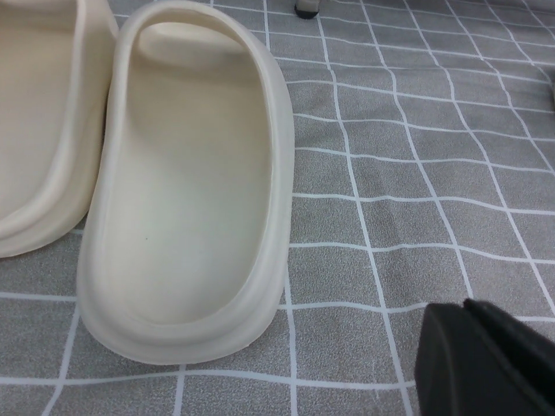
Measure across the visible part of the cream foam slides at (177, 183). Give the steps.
Real size ≈ 9.0 cm
Endpoints: (98, 170), (291, 204)
Apparent size = √((291 - 98)² + (204 - 170)²) = 196 px
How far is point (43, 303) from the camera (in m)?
0.227
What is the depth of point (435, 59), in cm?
44.8
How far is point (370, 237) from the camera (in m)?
0.284
